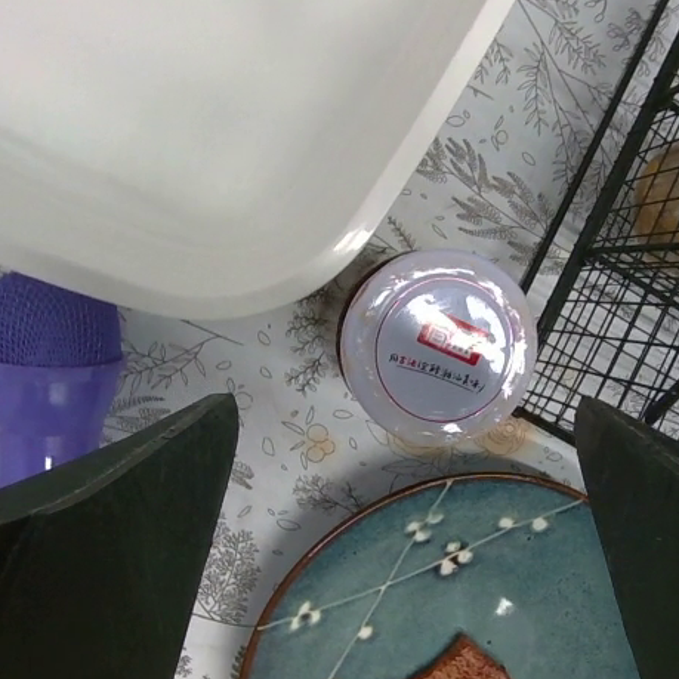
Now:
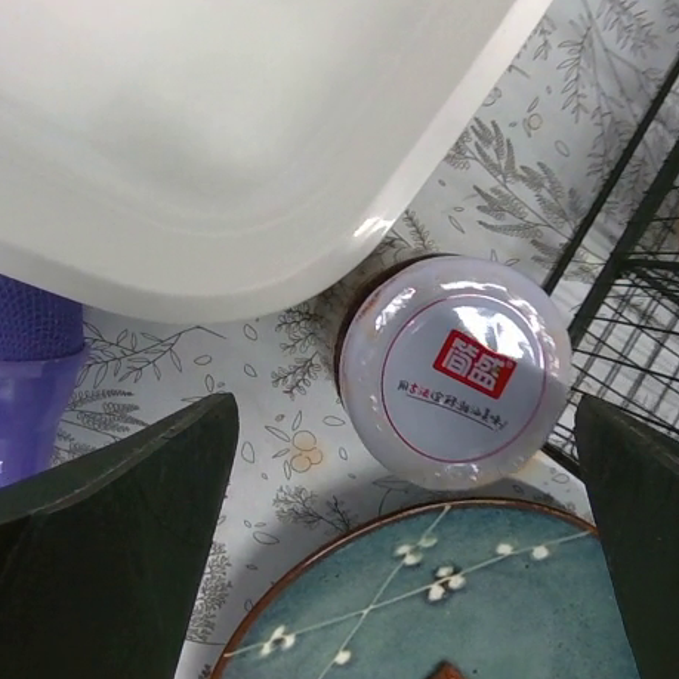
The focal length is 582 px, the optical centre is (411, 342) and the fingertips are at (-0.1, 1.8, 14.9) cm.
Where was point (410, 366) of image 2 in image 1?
[398, 340]
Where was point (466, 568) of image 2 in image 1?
[473, 543]
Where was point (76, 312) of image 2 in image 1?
[114, 324]
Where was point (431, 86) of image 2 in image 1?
[402, 113]
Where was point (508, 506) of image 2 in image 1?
[504, 480]
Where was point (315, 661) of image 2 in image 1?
[340, 636]
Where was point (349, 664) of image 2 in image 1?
[372, 639]
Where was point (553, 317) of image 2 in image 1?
[518, 295]
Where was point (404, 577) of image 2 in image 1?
[416, 553]
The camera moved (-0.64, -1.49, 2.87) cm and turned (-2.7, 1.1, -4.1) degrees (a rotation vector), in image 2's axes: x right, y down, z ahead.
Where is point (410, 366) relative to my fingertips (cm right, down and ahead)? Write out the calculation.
In image 1: (398, 340)
Lens distortion: small
Without the rotation = (398, 340) rotated by (2.7, -1.1, 4.1) degrees = (388, 311)
Shift in y = 311 - 366 = -55 px
Pixels from centre = 311 - 342 = -31 px
Depth = (focal length * move down - pixels from centre * move ahead) / shift = (582 * (-1.49) - (-31) * 2.87) / (-55) = (-867.18 - (-88.97)) / (-55) = -778.21 / (-55) = 14.1 cm
Right of the camera = (x - centre x) * depth / focal length = (410 - 411) * 14.1 / 582 = 0.0 cm
Down from the camera = (y - centre y) * depth / focal length = (366 - 342) * 14.1 / 582 = 0.6 cm
Offset = (right, down, depth) - fingertips = (0.0, 0.6, 14.1) - (-0.1, 1.8, 14.9) = (0.1, -1.2, -0.8) cm
Would the fingertips close on that exact spot? maybe
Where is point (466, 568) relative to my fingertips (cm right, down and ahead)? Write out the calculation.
In image 1: (473, 543)
Lens distortion: small
Without the rotation = (473, 543) rotated by (2.7, -1.1, 4.1) degrees = (448, 516)
Shift in y = 516 - 568 = -52 px
Pixels from centre = 516 - 342 = 174 px
Depth = (focal length * move down - pixels from centre * move ahead) / shift = (582 * (-1.49) - 174 * 2.87) / (-52) = (-867.18 - 499.38) / (-52) = -1366.56 / (-52) = 26.3 cm
Right of the camera = (x - centre x) * depth / focal length = (466 - 411) * 26.3 / 582 = 2.5 cm
Down from the camera = (y - centre y) * depth / focal length = (568 - 342) * 26.3 / 582 = 10.2 cm
Offset = (right, down, depth) - fingertips = (2.5, 10.2, 26.3) - (-0.1, 1.8, 14.9) = (2.6, 8.4, 11.4) cm
Would the fingertips close on that exact spot? no
